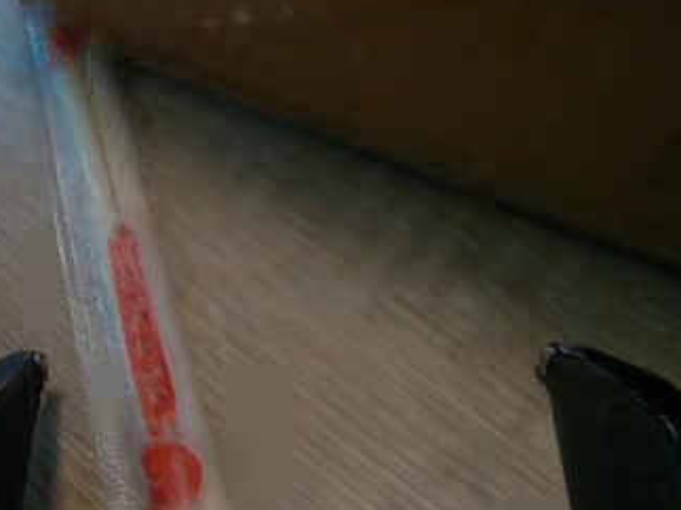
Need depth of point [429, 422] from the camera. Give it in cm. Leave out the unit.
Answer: 11.3
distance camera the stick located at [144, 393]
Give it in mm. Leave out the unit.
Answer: 110
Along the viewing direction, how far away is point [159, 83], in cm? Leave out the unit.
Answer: 13.7
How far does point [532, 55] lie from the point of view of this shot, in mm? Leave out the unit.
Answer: 102
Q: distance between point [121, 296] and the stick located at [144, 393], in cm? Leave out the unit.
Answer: 1.5
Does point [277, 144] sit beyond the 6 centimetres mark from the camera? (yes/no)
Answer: yes
